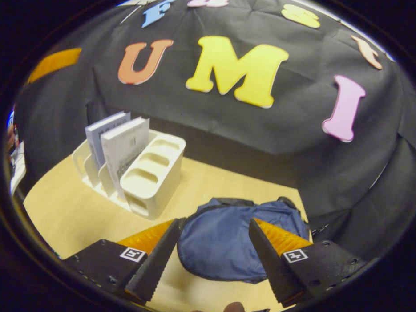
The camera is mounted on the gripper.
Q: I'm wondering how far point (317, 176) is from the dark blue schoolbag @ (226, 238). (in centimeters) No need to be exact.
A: Roughly 56 cm
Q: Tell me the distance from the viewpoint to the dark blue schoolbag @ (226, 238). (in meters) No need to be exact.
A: Roughly 0.35 m
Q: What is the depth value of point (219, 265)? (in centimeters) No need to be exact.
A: Roughly 27 cm
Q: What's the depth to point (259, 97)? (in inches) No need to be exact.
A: Roughly 20 in
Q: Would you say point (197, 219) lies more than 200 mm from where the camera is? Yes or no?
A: Yes
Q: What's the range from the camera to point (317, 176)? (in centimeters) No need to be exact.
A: Roughly 57 cm
